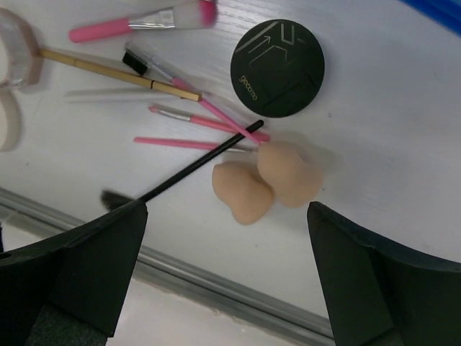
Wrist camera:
1. Exceeds 10 cm in width: the black compact? Return a boolean.
false
2. Let me know the depth of the black compact.
~18.5 cm
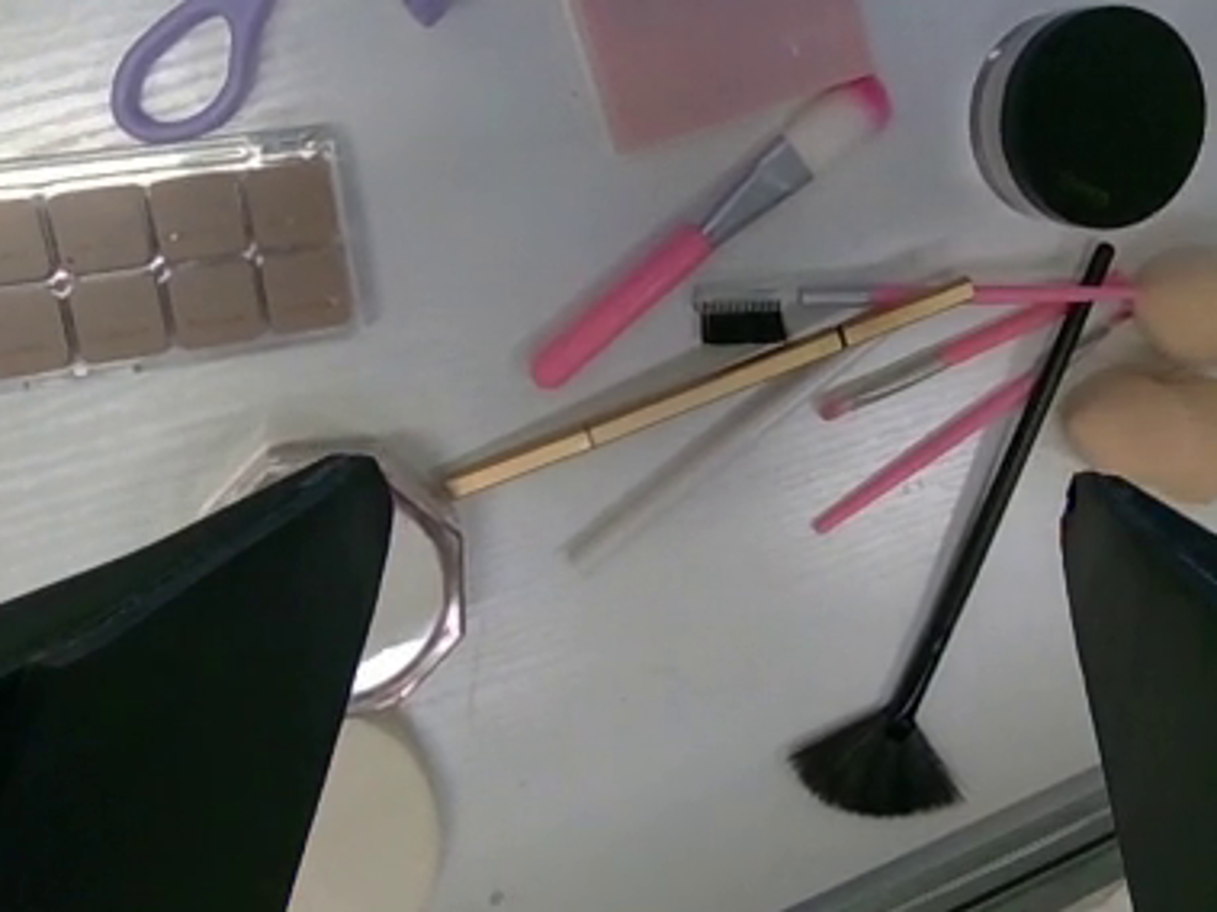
3. Exceeds 3 cm in width: the small jar near (1093, 114)? Return a boolean.
true
4. Let me know the depth of the black fan brush near (871, 765).
~39.2 cm
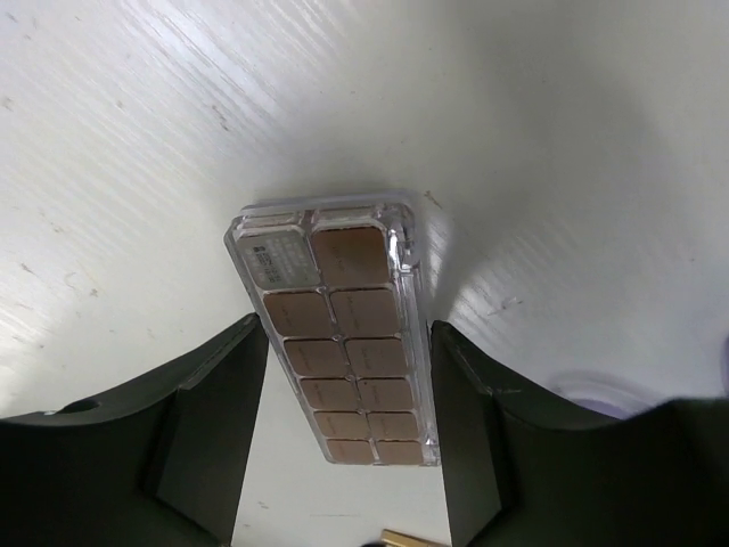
5. Exceeds 10 cm in width: the palette? Return a boolean.
false
6. Let me know the depth of the palette.
~12.4 cm
